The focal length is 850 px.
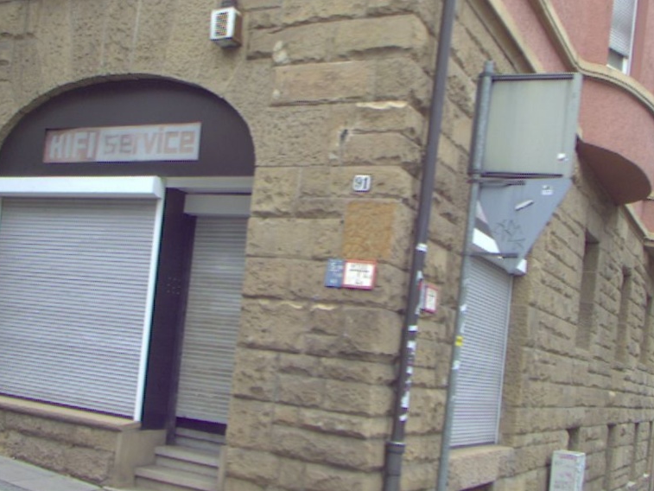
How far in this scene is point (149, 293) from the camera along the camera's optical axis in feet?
24.6

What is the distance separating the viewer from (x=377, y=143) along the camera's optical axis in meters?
6.50

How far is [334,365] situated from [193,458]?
1848 mm

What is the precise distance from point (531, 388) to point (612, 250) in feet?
17.8

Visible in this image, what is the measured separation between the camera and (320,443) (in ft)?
20.6

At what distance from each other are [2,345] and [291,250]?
3.44m

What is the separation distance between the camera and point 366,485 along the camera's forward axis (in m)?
6.11

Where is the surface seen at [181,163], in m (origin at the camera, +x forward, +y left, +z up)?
(7.43, 1.27, 0.68)

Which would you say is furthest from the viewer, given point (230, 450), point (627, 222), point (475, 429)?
point (627, 222)

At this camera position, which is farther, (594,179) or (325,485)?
(594,179)

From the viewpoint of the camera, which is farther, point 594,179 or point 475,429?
point 594,179

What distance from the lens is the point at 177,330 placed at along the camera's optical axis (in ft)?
25.1

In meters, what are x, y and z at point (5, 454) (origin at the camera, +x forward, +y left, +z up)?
(7.66, 3.03, -1.88)

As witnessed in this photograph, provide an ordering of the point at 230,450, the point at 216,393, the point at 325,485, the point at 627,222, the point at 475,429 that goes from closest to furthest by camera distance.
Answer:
the point at 325,485 → the point at 230,450 → the point at 216,393 → the point at 475,429 → the point at 627,222

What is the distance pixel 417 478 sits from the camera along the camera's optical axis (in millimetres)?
6896

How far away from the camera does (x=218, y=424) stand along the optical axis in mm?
7535

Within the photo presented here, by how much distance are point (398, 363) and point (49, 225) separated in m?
3.79

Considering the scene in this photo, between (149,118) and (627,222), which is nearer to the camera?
(149,118)

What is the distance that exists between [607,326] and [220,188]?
988 cm

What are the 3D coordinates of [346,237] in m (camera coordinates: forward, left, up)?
(6.49, -0.13, 0.05)

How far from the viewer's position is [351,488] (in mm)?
6131

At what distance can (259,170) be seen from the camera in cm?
705

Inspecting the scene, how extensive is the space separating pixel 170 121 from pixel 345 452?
10.6 ft
